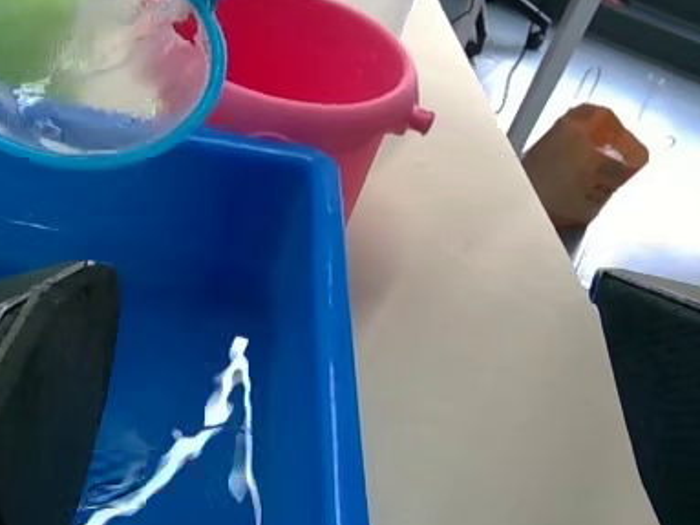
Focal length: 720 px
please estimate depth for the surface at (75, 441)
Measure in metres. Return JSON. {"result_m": 0.078}
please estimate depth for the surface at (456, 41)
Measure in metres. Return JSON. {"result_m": 0.544}
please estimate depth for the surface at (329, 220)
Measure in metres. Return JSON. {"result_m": 0.210}
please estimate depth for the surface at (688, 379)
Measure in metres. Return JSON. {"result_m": 0.077}
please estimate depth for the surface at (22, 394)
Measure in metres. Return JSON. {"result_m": 0.063}
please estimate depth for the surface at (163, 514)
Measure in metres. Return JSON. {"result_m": 0.187}
